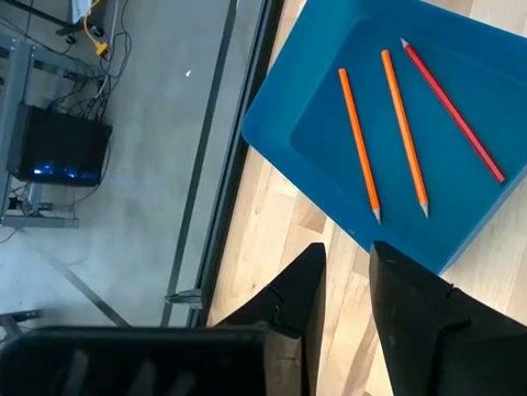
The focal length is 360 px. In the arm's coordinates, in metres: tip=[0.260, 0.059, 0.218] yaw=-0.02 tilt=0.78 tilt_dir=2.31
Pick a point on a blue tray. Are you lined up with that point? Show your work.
Blue tray: pixel (526, 77)
Spot straight below the gripper: (478, 267)
Offset right in the picture ≈ 0.051 m
Offset up in the picture ≈ 0.148 m
Picture right, in the arm's axes = (cos(yaw), sin(yaw)) = (cos(-0.02), sin(-0.02)) = (1.000, -0.020)
Picture up, in the arm's axes = (-sin(yaw), cos(yaw)) = (0.020, 1.000)
Move = offset right * picture right + offset up * picture up = 0.051 * (1.000, -0.020) + 0.148 * (0.020, 1.000) = (0.054, 0.147) m
New position = tip + move = (0.260, 0.059) + (0.054, 0.147) = (0.314, 0.206) m
Distance to move = sqrt(0.054^2 + 0.147^2) = 0.157 m
Lined up (within 0.02 m)? 0.157 >= 0.02, so no
